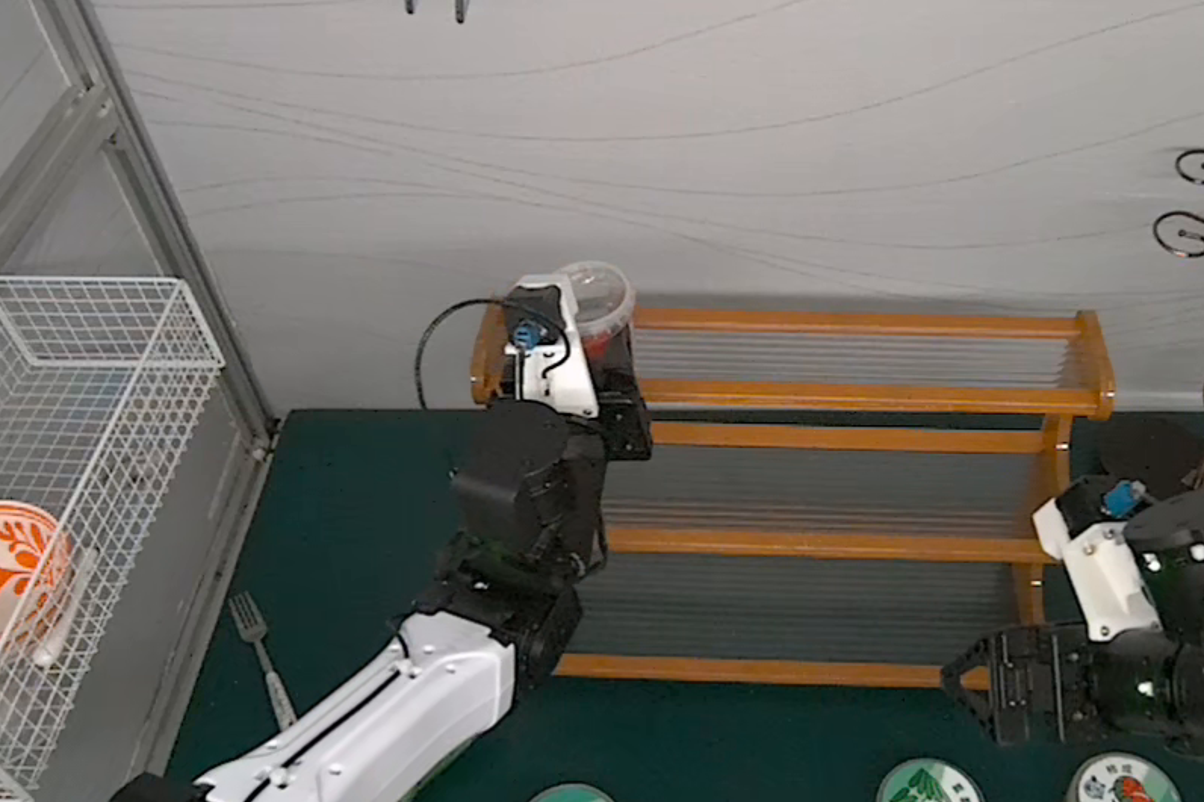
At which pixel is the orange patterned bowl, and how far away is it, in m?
(17, 560), 0.692 m
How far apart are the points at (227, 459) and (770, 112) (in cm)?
71.1
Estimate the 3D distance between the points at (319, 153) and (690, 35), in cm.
37.0
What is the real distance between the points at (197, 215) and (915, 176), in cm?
69.8
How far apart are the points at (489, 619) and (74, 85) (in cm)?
67.4
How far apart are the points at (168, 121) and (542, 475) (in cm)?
65.2
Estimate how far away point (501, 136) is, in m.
1.028
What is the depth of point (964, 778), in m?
0.872
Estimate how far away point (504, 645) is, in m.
0.613
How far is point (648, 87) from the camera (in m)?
0.965
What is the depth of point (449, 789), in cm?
94.4
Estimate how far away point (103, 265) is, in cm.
97.8
